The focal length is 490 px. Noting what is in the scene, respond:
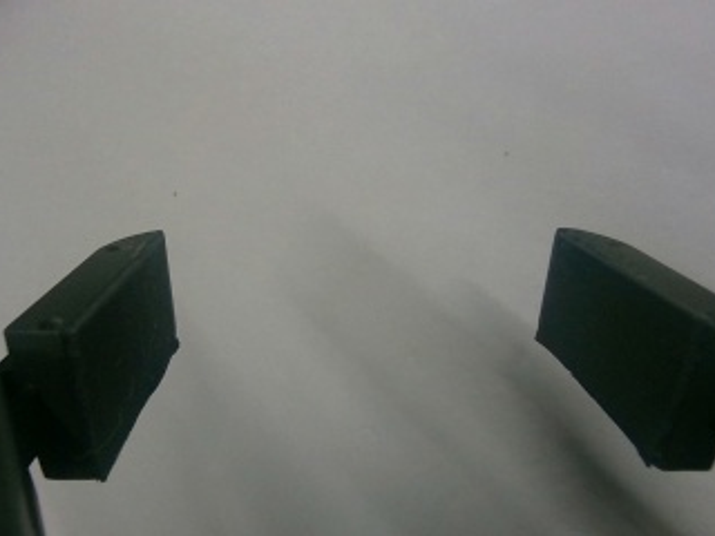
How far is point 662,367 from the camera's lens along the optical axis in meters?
0.071

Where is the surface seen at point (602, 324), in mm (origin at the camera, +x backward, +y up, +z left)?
(-83, -9, -40)

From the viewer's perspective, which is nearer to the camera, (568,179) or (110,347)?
(110,347)

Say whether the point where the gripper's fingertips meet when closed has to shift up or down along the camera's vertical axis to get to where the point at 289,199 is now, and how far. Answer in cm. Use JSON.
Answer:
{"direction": "up", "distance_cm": 2.9}

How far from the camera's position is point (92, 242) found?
17.0 cm

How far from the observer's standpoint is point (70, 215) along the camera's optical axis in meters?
0.179

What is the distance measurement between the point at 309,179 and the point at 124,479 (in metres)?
0.105

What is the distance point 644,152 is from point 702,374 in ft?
0.290

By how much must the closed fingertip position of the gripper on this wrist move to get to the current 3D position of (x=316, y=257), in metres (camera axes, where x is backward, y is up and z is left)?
(-0.034, 0.009, 0.013)

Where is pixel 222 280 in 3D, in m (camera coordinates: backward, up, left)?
(-0.151, -0.004, 0.043)

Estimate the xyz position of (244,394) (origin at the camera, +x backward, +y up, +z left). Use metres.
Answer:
(-0.134, -0.035, 0.032)

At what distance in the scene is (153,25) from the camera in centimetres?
21.5

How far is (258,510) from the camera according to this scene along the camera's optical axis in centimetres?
12.1

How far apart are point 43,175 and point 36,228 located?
0.027 meters

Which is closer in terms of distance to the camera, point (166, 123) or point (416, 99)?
point (416, 99)

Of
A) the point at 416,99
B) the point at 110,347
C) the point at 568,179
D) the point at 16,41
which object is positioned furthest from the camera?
the point at 16,41

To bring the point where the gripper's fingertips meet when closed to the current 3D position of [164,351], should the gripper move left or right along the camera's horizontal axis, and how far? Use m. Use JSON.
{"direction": "left", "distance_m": 0.039}

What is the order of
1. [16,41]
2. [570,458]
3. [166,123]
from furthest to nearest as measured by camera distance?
[16,41], [166,123], [570,458]

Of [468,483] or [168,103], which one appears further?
[168,103]

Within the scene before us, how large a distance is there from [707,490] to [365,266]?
9.0 centimetres

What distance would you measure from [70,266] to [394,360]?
0.123 metres

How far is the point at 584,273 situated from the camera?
87mm

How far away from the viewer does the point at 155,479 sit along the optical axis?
13.0 centimetres

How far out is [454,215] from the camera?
5.57 inches

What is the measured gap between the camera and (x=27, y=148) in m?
0.202

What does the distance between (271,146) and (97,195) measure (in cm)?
7.2

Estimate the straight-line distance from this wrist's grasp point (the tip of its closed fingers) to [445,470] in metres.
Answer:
0.045
